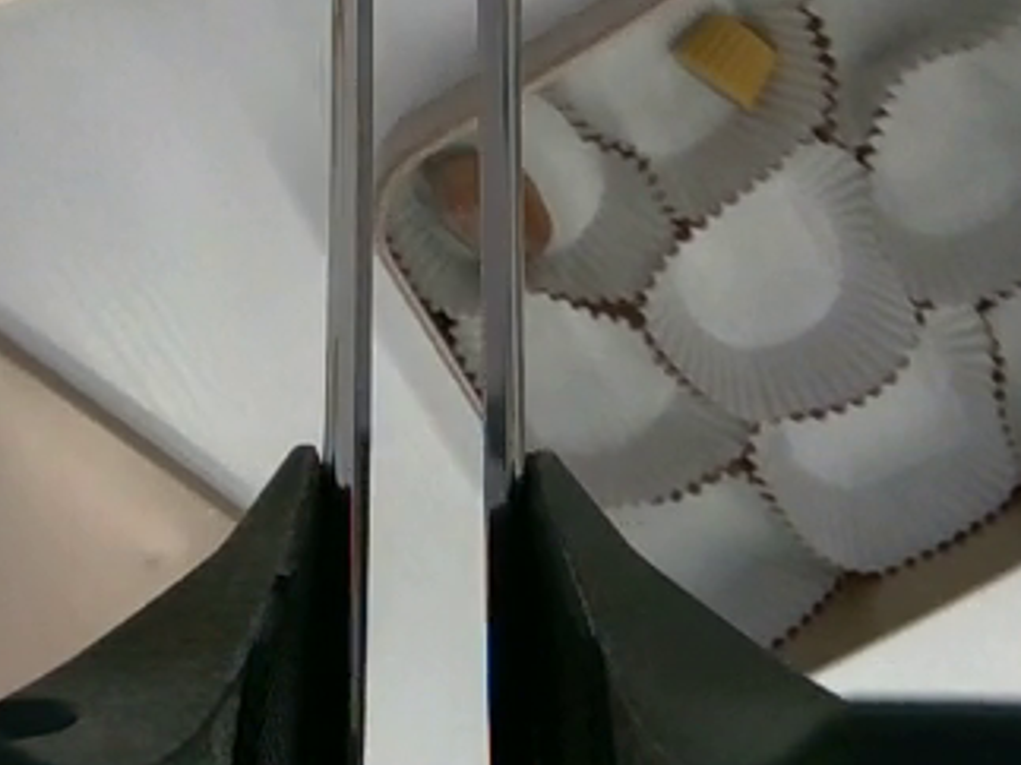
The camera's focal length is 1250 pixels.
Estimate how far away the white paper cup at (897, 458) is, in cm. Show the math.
Actual span: about 6.8 cm
Opposite edges: (798, 528), (995, 391)
Span in pixels = sqrt((995 - 798)^2 + (528 - 391)^2) = 240 px
Depth = focal length * actual span / span in pixels = 1250 * 6.8 / 240 = 35.4 cm
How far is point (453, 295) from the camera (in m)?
0.340
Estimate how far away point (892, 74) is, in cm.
32.4
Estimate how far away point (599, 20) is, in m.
0.317
